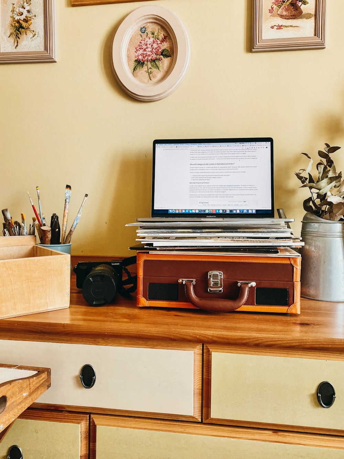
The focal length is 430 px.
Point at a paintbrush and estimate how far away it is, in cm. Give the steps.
Location: (65, 212)
Edges: (62, 243), (68, 185)
Size in the image = sqrt((68 - 62)^2 + (243 - 185)^2) = 58 px
Real size: about 14.6 cm
Distance = focal length * real size / size in the image = 430 * 14.6 / 58 = 108.2 cm
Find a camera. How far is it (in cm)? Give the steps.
Location: (105, 280)
Edges: (76, 283), (137, 275)
Size in the image = sqrt((137 - 76)^2 + (283 - 275)^2) = 62 px
Real size: about 13.1 cm
Distance = focal length * real size / size in the image = 430 * 13.1 / 62 = 90.9 cm
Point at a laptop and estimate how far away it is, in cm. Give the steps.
Location: (212, 180)
Edges: (152, 184), (272, 176)
Size in the image = sqrt((272 - 152)^2 + (184 - 176)^2) = 120 px
Real size: about 29.6 cm
Distance = focal length * real size / size in the image = 430 * 29.6 / 120 = 106.1 cm
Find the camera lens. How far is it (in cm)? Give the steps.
Location: (100, 285)
Edges: (90, 305), (109, 266)
Size in the image = sqrt((109 - 90)^2 + (305 - 266)^2) = 43 px
Real size: about 9.2 cm
Distance = focal length * real size / size in the image = 430 * 9.2 / 43 = 92.0 cm
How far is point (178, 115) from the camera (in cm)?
115.1
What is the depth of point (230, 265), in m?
0.889
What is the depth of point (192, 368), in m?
0.792
